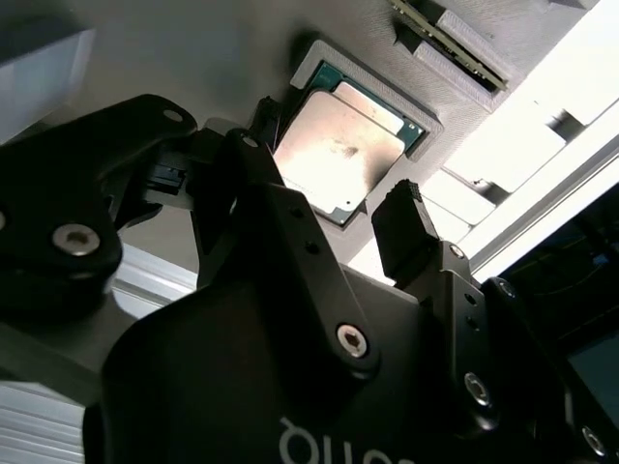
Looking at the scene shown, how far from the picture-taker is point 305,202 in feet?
0.328

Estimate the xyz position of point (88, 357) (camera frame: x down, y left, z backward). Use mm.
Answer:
(20, 35, -61)

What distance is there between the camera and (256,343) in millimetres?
70

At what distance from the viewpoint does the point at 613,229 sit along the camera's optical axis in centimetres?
108.4

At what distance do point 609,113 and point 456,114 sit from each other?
6.7cm

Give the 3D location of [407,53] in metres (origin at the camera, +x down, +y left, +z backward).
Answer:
(-0.064, -0.036, -0.137)

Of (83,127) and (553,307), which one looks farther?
(553,307)

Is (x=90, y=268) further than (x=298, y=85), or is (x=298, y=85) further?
(x=298, y=85)

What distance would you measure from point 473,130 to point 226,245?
0.113m

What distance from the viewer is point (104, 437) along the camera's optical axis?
0.183 feet

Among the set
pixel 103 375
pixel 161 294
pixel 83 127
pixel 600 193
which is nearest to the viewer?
pixel 103 375

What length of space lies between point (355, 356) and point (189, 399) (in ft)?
0.092

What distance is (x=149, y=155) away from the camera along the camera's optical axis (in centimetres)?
10.0

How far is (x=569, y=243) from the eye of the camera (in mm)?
1208

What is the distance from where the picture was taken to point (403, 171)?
16.7 centimetres

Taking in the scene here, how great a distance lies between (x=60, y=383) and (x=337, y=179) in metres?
0.116

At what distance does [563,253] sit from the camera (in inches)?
48.70

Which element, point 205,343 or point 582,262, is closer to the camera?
point 205,343

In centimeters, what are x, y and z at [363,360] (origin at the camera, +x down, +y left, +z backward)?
(2.3, -1.0, -6.7)

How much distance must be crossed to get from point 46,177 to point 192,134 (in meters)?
0.047

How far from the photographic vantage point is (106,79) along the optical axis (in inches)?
5.72

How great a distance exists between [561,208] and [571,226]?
119.3 centimetres

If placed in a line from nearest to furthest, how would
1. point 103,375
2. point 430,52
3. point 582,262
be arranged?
point 103,375, point 430,52, point 582,262
